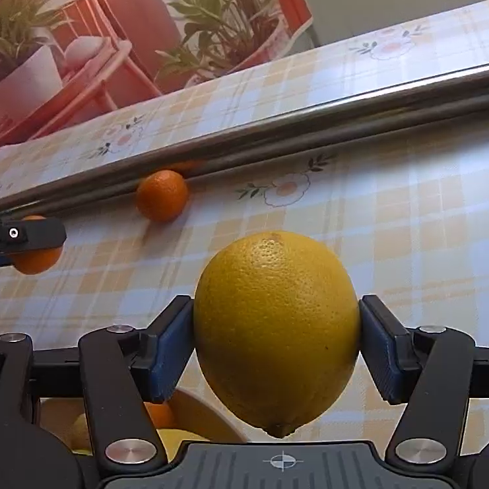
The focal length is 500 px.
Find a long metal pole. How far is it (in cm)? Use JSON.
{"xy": [455, 88], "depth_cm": 27.4}
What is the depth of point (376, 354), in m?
0.105
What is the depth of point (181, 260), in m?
0.303
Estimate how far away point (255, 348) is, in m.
0.105
